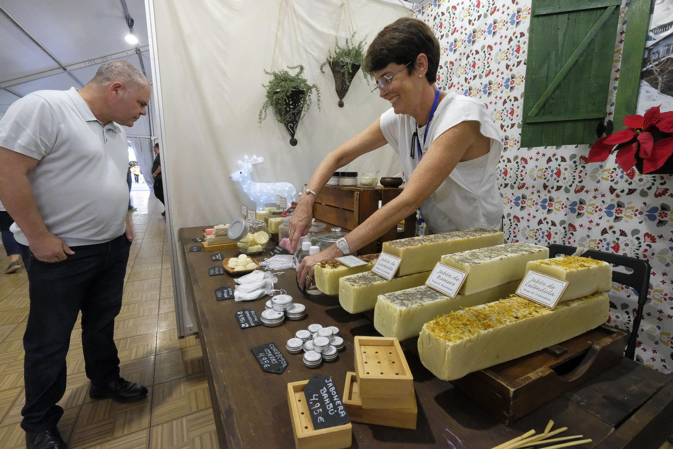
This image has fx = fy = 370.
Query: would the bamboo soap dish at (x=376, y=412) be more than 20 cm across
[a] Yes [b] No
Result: b
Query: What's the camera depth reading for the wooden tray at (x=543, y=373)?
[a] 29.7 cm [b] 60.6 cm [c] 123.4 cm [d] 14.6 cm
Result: b
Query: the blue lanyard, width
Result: 1.3 cm
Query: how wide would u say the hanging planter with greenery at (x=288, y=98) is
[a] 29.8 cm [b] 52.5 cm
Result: a
